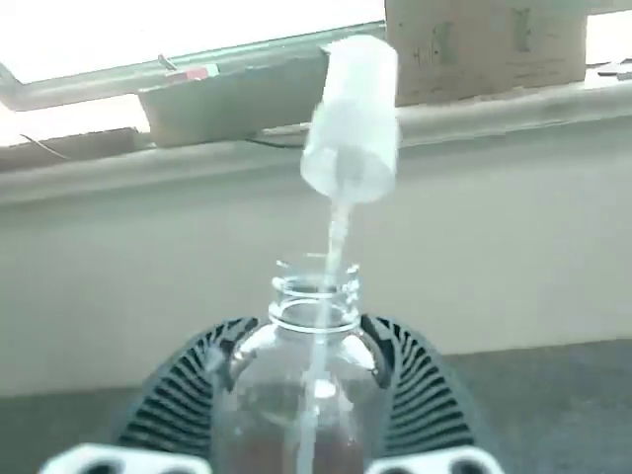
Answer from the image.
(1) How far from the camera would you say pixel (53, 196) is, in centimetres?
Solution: 47.0cm
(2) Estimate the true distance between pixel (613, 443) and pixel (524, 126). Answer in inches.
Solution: 10.9in
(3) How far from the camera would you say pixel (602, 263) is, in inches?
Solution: 18.1in
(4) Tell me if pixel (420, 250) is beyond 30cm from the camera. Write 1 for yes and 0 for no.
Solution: 1
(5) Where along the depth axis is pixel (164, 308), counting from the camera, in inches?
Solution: 20.2in
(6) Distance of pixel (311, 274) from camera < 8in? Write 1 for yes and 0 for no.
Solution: 1
